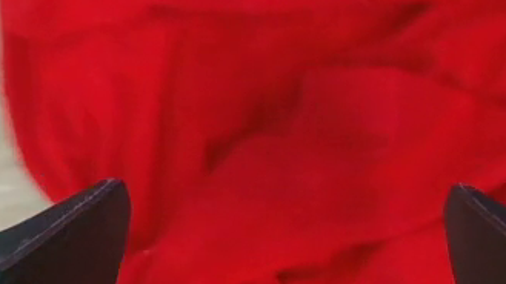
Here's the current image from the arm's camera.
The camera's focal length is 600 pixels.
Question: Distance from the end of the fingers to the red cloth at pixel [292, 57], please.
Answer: 13.2 centimeters

